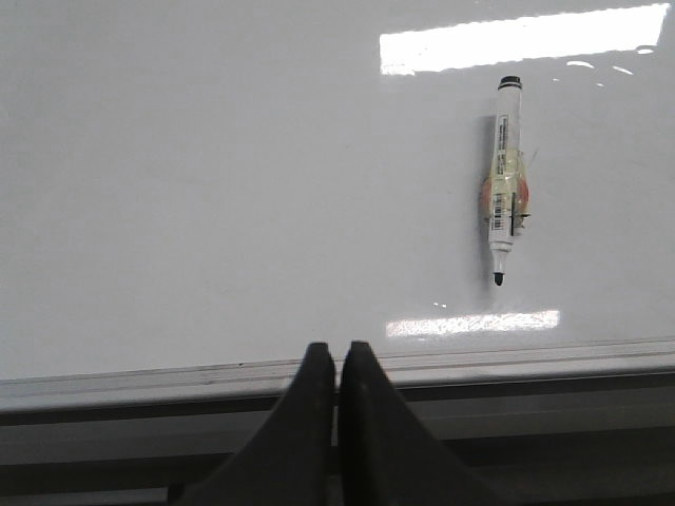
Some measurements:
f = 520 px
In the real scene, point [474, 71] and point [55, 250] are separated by 31 centimetres, point to point.
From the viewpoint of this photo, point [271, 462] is 7 centimetres away.
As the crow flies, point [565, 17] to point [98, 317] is 39 centimetres.
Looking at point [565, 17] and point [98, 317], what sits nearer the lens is point [98, 317].
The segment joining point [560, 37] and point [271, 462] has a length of 39 centimetres.
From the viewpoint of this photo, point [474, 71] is 37 centimetres away.
